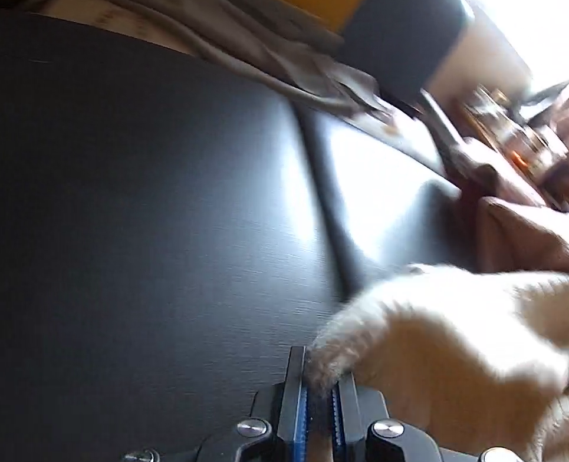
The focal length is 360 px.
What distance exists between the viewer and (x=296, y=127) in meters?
0.452

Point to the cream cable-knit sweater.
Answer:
(474, 338)

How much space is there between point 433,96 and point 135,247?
1.499 metres

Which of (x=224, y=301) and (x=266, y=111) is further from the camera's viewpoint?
(x=266, y=111)

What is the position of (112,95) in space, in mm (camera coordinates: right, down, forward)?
(-172, -134, 312)

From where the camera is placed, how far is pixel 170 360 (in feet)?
0.651

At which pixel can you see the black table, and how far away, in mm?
(91, 203), 233 mm

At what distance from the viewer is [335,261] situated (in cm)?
33.0

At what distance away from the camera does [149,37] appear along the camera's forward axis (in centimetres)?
57.8

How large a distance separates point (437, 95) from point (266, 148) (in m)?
1.311

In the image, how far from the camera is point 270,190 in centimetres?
34.4

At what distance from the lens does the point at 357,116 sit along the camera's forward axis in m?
0.820

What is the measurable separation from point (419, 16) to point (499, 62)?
0.702 metres

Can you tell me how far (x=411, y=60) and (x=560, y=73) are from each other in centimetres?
110.8

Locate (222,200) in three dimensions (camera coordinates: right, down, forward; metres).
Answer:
(-0.052, -0.026, 0.302)

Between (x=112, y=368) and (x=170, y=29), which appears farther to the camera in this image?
(x=170, y=29)

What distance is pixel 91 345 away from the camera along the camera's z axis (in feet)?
0.581

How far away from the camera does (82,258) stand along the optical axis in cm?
20.5

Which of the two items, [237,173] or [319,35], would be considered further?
[319,35]
